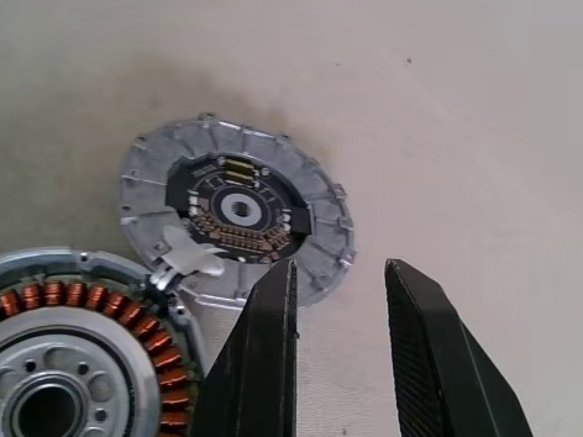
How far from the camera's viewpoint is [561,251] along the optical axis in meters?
0.243

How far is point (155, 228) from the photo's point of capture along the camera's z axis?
0.491 feet

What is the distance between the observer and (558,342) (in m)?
0.217

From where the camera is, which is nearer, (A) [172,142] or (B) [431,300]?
(B) [431,300]

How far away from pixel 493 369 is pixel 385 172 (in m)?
0.167

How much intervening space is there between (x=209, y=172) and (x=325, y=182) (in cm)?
4.7

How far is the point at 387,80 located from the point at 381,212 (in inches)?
3.23

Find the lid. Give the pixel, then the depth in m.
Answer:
[235, 209], 0.174 m

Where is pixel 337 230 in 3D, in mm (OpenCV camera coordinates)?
(17, 4, 182)

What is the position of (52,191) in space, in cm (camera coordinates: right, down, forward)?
(-8.7, -1.0, 17.4)

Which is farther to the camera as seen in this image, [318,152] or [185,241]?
[318,152]

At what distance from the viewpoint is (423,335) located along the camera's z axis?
3.01 inches

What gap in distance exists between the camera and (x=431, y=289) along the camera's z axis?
0.285ft

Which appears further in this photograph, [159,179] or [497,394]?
[159,179]

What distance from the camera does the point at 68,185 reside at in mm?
178

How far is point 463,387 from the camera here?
2.69 inches

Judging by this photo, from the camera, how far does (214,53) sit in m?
0.228

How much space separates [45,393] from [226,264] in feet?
0.197
